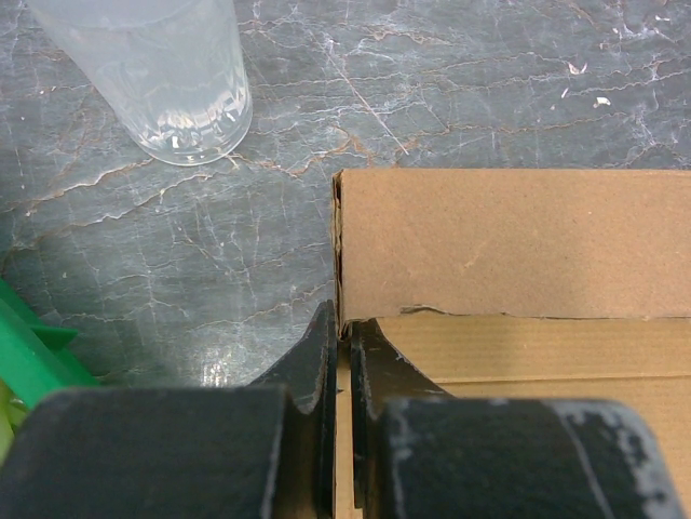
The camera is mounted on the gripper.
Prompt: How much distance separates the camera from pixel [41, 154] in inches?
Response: About 8.3 in.

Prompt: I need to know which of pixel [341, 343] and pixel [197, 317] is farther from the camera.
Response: Pixel [197, 317].

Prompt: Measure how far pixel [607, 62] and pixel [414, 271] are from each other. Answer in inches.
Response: About 9.1 in.

